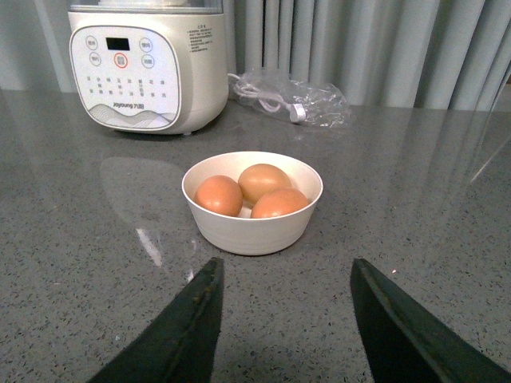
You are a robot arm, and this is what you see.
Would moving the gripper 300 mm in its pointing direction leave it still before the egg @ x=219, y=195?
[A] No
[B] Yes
A
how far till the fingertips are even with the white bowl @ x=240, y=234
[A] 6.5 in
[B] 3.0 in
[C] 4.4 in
C
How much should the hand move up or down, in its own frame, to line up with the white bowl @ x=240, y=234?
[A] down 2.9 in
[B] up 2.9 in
A
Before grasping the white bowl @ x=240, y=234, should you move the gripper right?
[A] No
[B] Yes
A
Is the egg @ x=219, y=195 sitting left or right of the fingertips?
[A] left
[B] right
A
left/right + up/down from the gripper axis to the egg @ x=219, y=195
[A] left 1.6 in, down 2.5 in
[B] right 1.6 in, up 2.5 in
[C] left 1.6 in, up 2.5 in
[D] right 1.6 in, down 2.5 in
A
